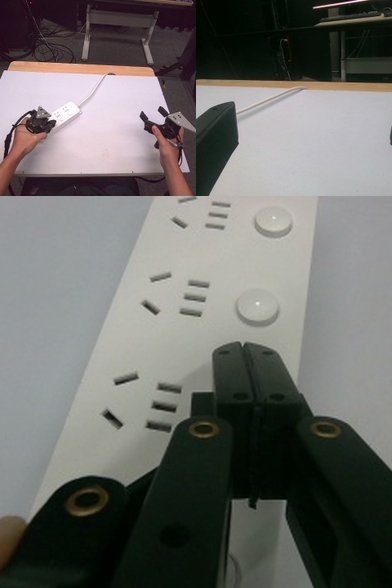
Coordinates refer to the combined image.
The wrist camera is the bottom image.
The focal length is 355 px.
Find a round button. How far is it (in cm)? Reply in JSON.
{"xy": [258, 307], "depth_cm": 12.0}
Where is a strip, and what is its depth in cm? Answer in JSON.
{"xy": [141, 343], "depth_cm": 11.7}
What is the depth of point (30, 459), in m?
0.132
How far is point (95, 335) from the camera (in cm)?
15.5
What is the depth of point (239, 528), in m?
0.082
